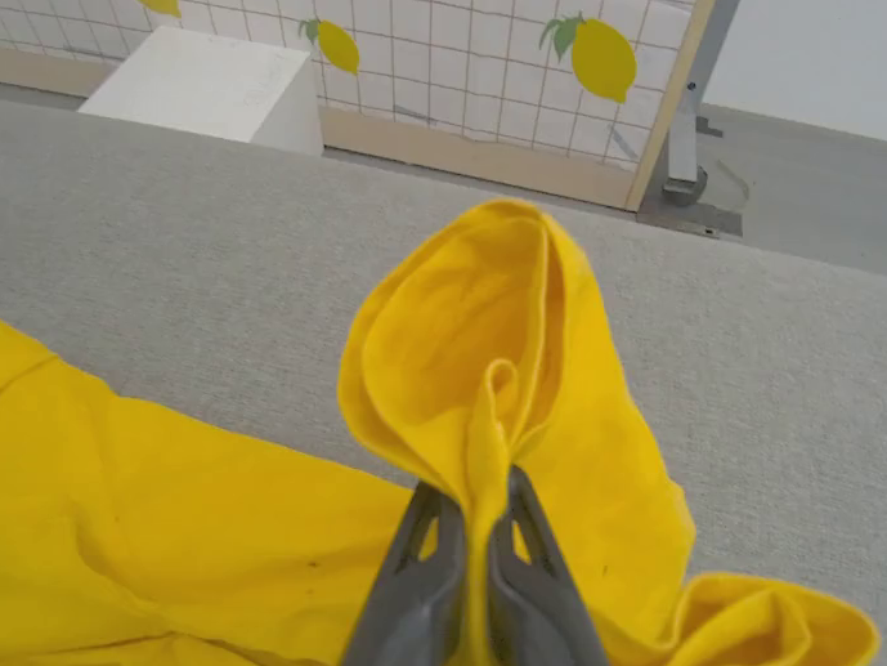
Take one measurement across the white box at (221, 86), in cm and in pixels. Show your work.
Real size ≈ 24.8 cm
Edge pixels: (119, 68), (316, 104)
Apparent size = sqrt((316 - 119)^2 + (104 - 68)^2) = 200 px
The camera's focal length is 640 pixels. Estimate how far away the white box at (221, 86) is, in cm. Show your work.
Depth = focal length * real size / apparent size = 640 * 24.8 / 200 = 79.4 cm
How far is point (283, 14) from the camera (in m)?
0.790
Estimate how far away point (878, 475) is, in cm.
28.9
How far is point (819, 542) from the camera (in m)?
0.268
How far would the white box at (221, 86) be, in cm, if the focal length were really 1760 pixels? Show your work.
Depth = focal length * real size / apparent size = 1760 * 24.8 / 200 = 218.2 cm
